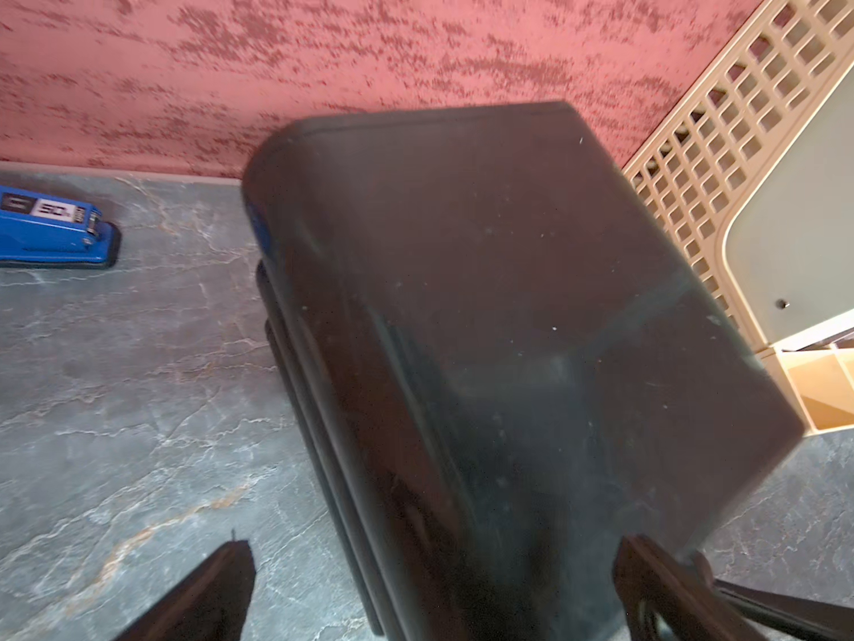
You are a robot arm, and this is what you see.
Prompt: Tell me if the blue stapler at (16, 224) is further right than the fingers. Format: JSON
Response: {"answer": false}

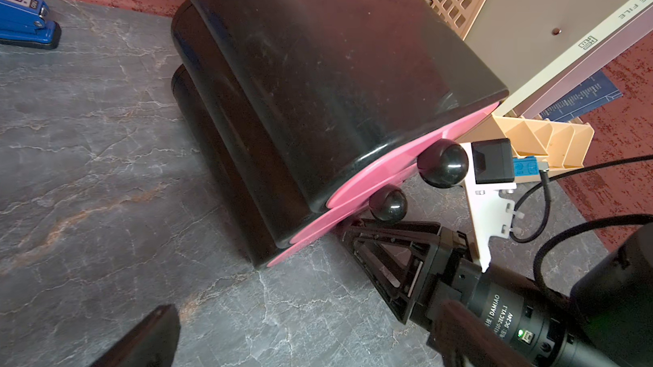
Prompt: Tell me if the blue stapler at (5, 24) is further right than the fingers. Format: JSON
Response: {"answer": false}

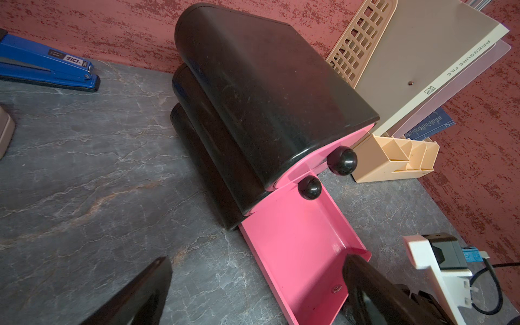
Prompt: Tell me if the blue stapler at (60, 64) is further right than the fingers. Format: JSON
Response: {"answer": false}

